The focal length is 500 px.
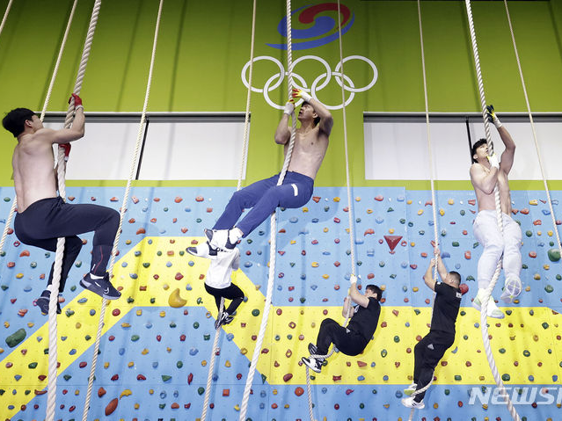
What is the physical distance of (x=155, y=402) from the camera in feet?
11.7

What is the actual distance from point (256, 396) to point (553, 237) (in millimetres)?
2614

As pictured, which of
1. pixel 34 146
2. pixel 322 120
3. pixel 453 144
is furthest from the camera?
pixel 453 144

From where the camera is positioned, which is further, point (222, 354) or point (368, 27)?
point (368, 27)

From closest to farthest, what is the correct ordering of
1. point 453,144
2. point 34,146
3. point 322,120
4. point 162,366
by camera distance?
point 34,146 → point 322,120 → point 162,366 → point 453,144

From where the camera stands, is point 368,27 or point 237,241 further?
point 368,27

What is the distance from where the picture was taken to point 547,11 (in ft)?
15.9

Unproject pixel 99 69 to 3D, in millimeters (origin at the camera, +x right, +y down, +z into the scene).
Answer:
(-1683, -1308, 4639)

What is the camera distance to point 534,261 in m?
3.86

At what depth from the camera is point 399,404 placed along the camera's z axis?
3520 millimetres

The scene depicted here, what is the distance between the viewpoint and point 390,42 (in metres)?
4.68

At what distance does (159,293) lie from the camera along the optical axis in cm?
383

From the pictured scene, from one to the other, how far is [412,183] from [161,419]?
2.64 meters

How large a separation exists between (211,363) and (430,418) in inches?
66.2

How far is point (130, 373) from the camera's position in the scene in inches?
142

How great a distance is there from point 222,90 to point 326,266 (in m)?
1.89

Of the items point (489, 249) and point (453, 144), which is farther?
point (453, 144)

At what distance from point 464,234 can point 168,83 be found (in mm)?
2899

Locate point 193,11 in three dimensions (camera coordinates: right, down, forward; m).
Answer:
(-0.87, -1.96, 4.92)

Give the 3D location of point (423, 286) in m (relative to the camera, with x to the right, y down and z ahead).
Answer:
(1.09, 0.58, 3.80)

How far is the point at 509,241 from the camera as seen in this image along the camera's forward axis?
3173 mm

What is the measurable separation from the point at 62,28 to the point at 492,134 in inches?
165

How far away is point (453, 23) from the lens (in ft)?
15.7
